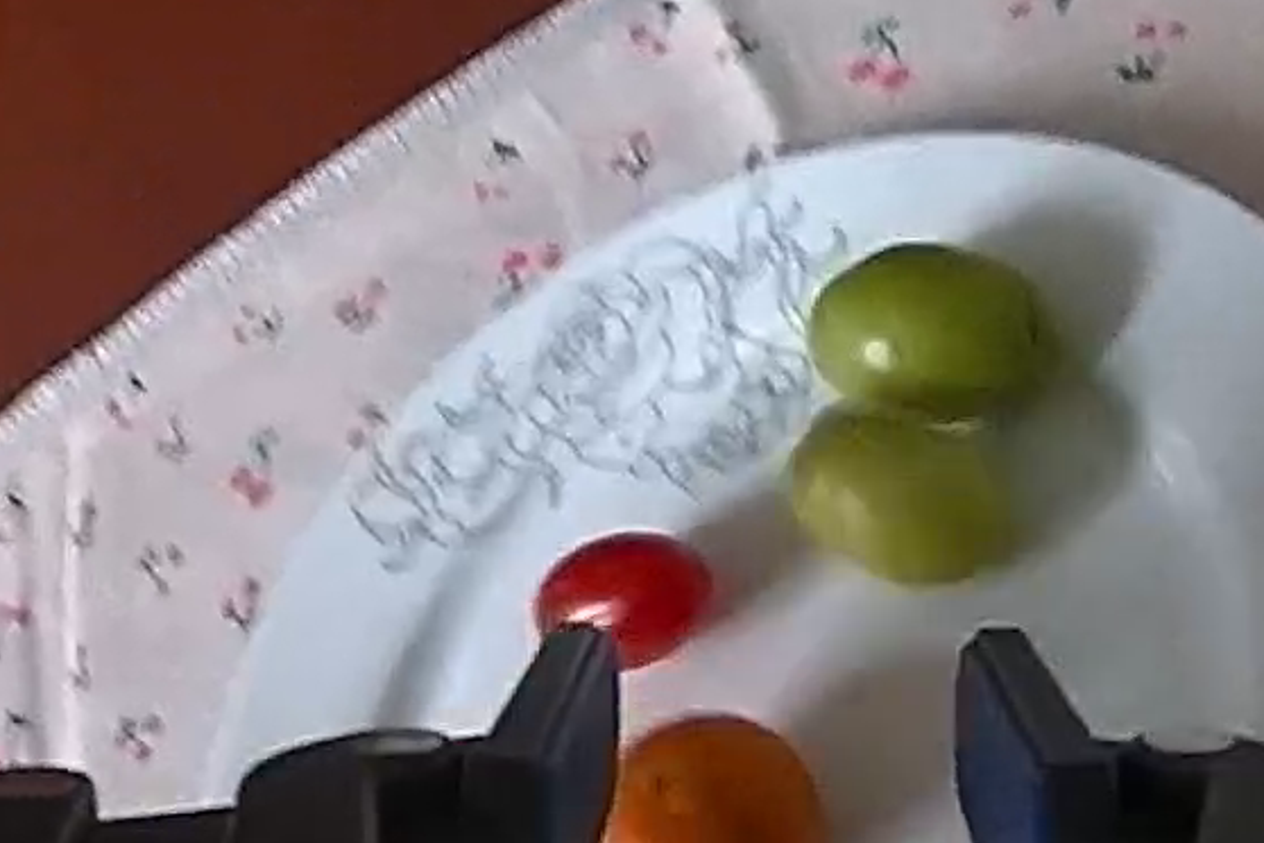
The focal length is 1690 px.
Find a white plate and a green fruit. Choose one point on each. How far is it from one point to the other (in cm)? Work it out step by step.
White plate: pixel (1251, 551), depth ≈ 21.3 cm
Green fruit: pixel (936, 336), depth ≈ 24.0 cm
Difference in the image plane ≈ 4.8 cm
Depth difference = 24.0 - 21.3 = 2.7 cm
Distance = √(difference in the image plane² + depth difference²) = √(4.8² + 2.7²) = 5.5 cm
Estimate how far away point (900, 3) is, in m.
0.33
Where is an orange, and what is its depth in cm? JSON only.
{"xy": [710, 828], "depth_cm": 21.0}
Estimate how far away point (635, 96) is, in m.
0.35
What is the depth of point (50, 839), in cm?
8.1
